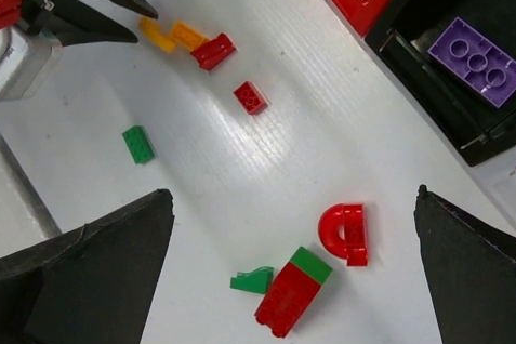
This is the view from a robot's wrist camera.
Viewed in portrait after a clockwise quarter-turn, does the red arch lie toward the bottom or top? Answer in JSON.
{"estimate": "bottom"}

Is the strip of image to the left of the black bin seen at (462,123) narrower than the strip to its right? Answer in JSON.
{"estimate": "no"}

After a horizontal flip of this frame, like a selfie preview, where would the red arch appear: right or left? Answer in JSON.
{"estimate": "left"}

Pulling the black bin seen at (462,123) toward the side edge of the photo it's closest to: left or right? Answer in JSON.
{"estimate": "right"}

